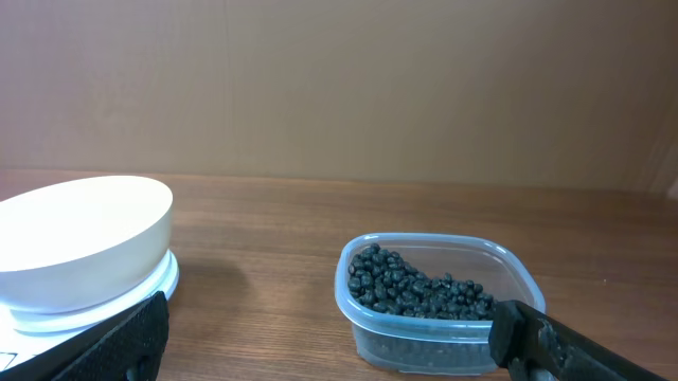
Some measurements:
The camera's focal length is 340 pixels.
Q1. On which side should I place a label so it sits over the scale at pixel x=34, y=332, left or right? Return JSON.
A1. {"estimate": "left"}

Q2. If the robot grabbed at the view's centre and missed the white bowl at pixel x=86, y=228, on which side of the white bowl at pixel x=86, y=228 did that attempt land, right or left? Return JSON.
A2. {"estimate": "right"}

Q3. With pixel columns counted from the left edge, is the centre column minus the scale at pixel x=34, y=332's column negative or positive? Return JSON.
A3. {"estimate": "positive"}

